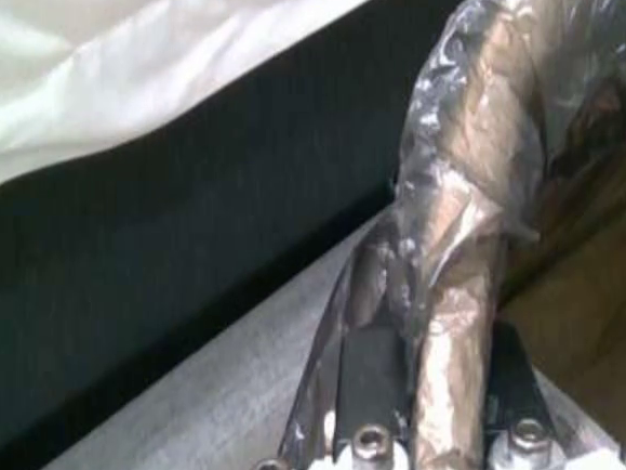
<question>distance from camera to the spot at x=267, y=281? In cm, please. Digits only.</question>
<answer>33.6</answer>
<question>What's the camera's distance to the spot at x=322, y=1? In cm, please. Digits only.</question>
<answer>22.7</answer>
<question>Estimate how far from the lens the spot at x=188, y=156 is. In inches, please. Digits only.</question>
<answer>10.6</answer>
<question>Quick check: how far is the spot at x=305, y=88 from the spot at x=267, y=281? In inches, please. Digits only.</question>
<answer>3.7</answer>
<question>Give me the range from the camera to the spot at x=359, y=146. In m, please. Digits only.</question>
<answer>0.321</answer>
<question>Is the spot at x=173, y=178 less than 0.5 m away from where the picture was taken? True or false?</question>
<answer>true</answer>
